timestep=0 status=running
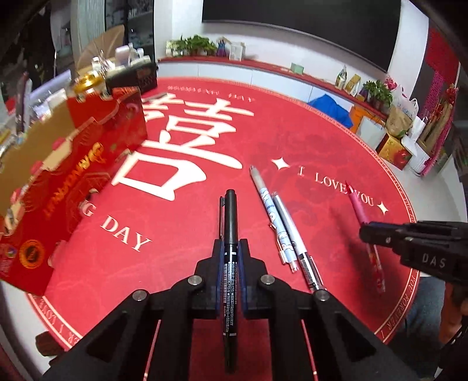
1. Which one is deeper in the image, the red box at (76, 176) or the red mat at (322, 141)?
the red mat
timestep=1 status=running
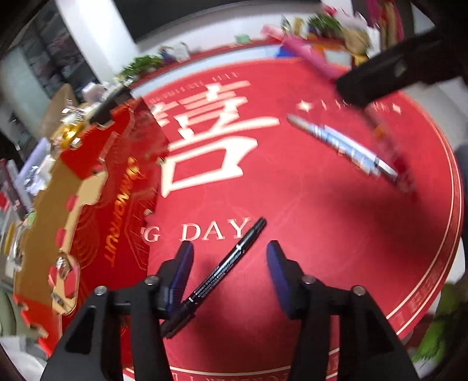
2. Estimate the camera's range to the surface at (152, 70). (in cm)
141.8 cm
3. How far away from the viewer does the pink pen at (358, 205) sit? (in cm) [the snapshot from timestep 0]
15.6 cm
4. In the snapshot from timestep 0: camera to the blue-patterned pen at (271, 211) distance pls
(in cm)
18.8 cm
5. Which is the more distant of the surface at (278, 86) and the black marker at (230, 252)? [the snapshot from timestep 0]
the surface at (278, 86)
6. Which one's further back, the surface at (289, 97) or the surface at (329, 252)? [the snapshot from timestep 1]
the surface at (289, 97)
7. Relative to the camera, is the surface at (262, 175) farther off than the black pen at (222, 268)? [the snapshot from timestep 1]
yes
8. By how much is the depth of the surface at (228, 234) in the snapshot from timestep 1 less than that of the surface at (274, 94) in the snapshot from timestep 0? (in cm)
28.2 cm
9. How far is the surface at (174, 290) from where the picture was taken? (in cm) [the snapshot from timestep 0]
6.9 cm
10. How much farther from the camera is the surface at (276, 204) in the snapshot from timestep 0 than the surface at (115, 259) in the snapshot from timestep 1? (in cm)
7.7 cm
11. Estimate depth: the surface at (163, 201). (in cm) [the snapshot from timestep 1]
19.7 cm
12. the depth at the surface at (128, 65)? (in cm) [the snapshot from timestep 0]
31.9 cm
